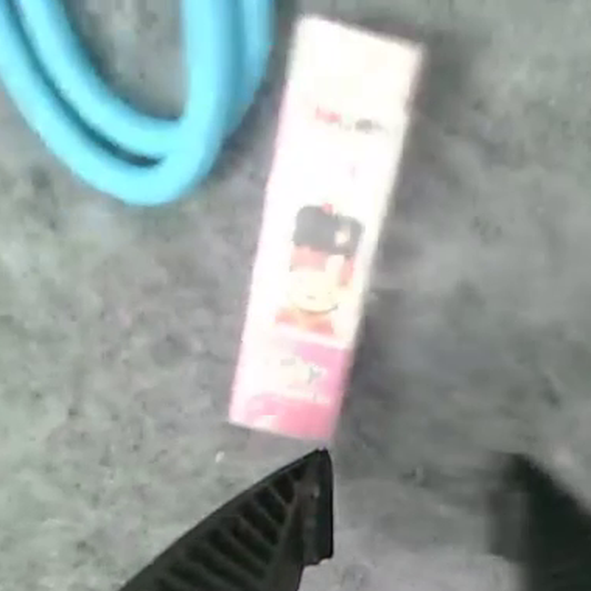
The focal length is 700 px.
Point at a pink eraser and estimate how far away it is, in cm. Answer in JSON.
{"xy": [352, 76], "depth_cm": 9.3}
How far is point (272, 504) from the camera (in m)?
0.114
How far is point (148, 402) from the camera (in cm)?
12.4
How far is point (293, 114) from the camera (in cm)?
9.4
